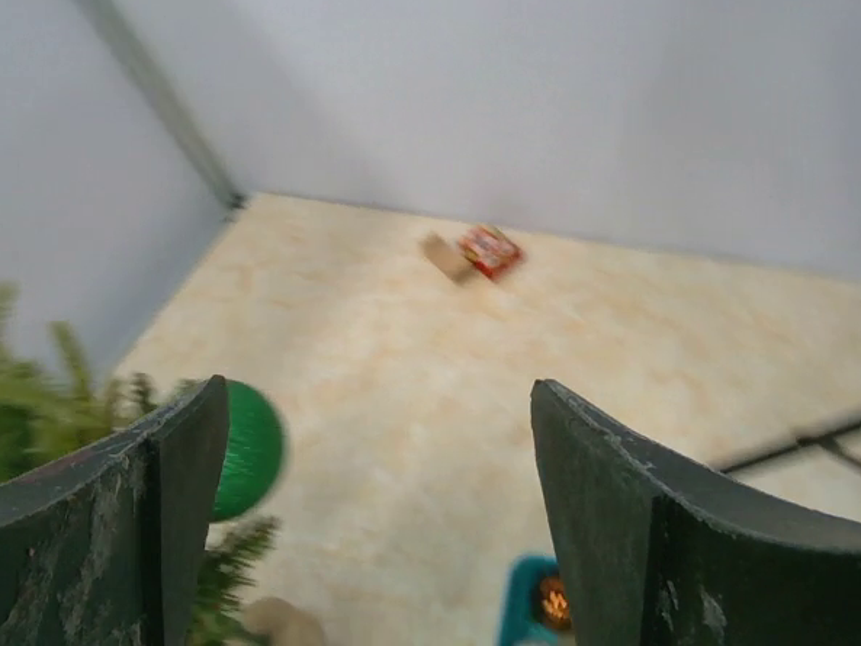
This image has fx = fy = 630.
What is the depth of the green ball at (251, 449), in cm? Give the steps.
Actual size ≈ 6.3 cm
Endpoints: (245, 513), (258, 392)
Size in pixels = √((258 - 245)² + (513 - 392)²) = 122 px
Depth = focal length × actual size / size in pixels = 630 × 6.3 / 122 = 32.5 cm
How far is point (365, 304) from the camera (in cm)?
77.6
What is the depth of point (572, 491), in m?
0.115
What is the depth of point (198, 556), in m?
0.124
